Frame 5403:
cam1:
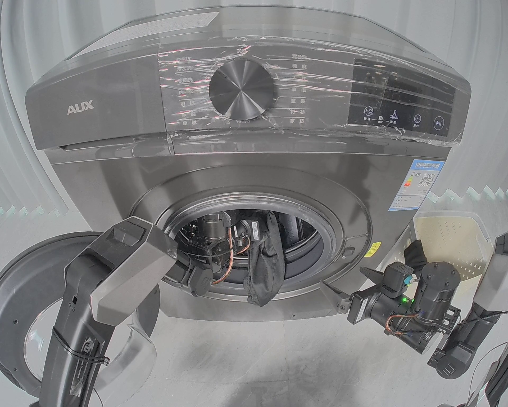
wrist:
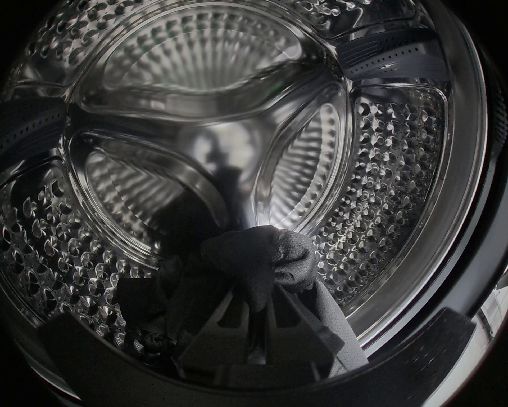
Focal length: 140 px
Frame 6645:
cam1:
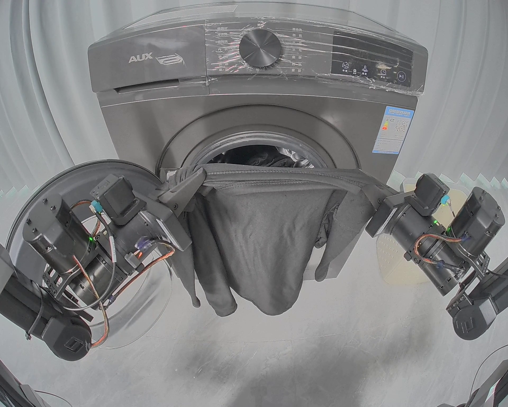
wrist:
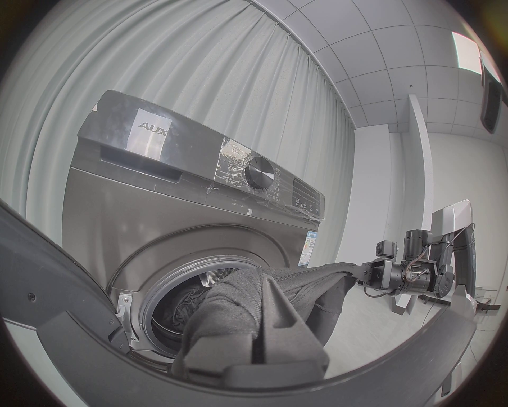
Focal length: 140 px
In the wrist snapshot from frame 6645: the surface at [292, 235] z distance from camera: 34.6 centimetres
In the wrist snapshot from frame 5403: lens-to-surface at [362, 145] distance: 21.4 centimetres
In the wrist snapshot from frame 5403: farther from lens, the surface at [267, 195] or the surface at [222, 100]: the surface at [267, 195]
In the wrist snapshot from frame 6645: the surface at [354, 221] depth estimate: 199.4 centimetres
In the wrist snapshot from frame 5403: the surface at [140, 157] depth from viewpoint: 14.0 centimetres
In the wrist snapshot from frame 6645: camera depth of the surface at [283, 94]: 101.3 centimetres
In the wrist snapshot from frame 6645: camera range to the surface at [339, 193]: 181.0 centimetres
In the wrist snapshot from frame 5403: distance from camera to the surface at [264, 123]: 16.8 centimetres
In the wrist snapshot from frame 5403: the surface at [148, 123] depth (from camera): 12.9 centimetres
